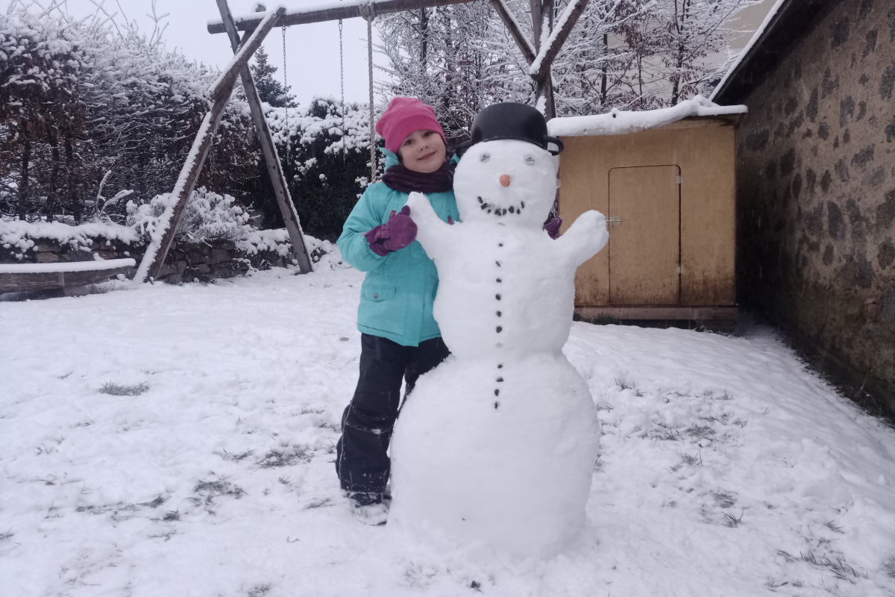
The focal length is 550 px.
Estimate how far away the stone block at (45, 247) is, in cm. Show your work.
Edge pixels: (34, 246), (61, 248)
Physical size: about 30.1 cm
Size in the image = sqrt((61 - 34)^2 + (248 - 246)^2) = 27 px
Distance = focal length * physical size / size in the image = 550 * 30.1 / 27 = 613.1 cm
